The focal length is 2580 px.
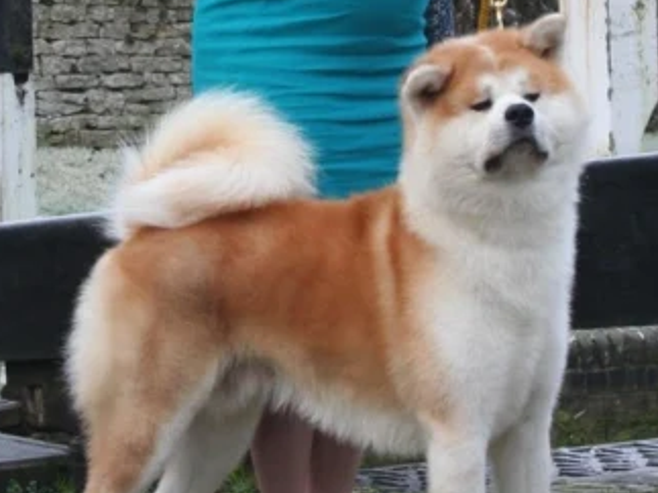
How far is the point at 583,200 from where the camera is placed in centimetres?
645

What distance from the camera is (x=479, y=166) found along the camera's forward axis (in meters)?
4.76

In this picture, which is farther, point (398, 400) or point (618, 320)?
point (618, 320)

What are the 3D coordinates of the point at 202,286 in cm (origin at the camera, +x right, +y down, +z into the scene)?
(-25, 8, 506)

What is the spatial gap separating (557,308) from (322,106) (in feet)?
2.64

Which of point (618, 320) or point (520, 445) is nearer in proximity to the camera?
point (520, 445)

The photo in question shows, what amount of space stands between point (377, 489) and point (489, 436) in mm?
2467

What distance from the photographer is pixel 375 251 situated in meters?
5.01

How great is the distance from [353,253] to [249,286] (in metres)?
0.21

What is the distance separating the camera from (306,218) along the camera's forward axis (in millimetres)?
5126

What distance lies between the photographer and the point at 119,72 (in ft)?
75.8

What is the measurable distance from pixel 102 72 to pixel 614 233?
55.1 feet

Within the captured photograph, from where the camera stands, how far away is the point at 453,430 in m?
4.85

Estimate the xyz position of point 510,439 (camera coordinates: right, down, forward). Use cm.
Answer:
(36, 38, 510)

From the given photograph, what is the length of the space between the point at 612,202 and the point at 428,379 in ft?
5.77

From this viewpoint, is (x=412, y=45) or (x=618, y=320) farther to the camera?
(x=618, y=320)

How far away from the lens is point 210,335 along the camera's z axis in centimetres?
507

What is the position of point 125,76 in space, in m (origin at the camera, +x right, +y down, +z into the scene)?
(-1.83, -1.53, 23.15)

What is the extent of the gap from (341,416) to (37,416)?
121 inches

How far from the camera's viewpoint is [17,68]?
26.7 feet

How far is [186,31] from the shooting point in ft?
76.2
